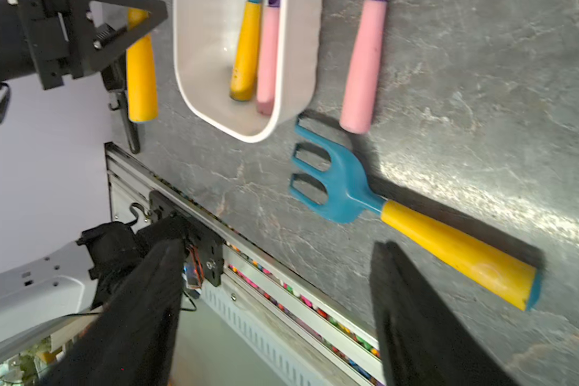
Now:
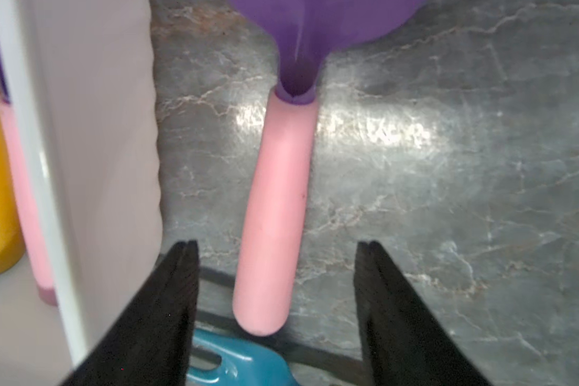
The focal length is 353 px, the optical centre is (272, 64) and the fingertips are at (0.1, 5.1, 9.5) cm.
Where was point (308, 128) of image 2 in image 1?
[379, 13]
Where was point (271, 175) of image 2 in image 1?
[362, 36]
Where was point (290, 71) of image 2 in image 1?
out of view
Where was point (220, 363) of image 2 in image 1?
[328, 158]
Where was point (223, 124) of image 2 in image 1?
[348, 27]
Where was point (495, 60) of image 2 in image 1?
out of view
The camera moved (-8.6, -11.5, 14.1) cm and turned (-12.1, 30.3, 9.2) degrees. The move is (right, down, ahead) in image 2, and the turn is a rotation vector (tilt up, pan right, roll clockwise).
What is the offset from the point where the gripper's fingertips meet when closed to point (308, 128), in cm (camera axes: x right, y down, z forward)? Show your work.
Same point in image 1: (379, 13)
Lens distortion: small
Corrected for the turn = (379, 13) rotated by (12.1, -30.3, -9.2) degrees = (172, -69)
Parallax in y = -69 - 128 = -197 px
Pixels from centre = -69 - 64 = -133 px
Depth = (focal length * move down - pixels from centre * move ahead) / parallax = (353 * (-11.5) - (-133) * 14.1) / (-197) = (-4059.5 - (-1875.3)) / (-197) = -2184.2 / (-197) = 11.1 cm
Right of the camera = (x - centre x) * depth / focal length = (308 - 272) * 11.1 / 353 = 1.1 cm
Down from the camera = (y - centre y) * depth / focal length = (128 - 64) * 11.1 / 353 = 2.0 cm
From the fingertips = (right, down, depth) - fingertips = (1.1, 2.0, 11.1) - (0.1, 5.1, 9.5) = (1.0, -3.1, 1.6) cm
Would closing now pinch that exact spot? no
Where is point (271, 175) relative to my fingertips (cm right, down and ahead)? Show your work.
Same point in image 1: (362, 36)
Lens distortion: small
Corrected for the turn = (362, 36) rotated by (12.1, -30.3, -9.2) degrees = (158, -43)
Parallax in y = -43 - 175 = -218 px
Pixels from centre = -43 - 64 = -107 px
Depth = (focal length * move down - pixels from centre * move ahead) / parallax = (353 * (-11.5) - (-107) * 14.1) / (-218) = (-4059.5 - (-1508.7)) / (-218) = -2550.8 / (-218) = 11.7 cm
Right of the camera ~ 0.0 cm
Down from the camera ~ 3.5 cm
From the fingertips = (right, down, depth) - fingertips = (0.0, 3.5, 11.7) - (0.1, 5.1, 9.5) = (-0.1, -1.6, 2.2) cm
Would closing now pinch that exact spot? no
